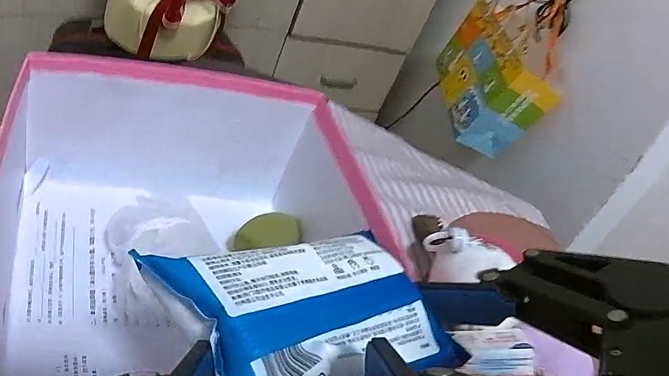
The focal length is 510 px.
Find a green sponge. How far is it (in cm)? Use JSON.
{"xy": [270, 230], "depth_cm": 34.7}
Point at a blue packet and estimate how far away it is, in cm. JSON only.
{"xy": [289, 318], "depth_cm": 15.8}
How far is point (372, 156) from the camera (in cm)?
52.5
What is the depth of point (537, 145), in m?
0.858
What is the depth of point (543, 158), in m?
0.843
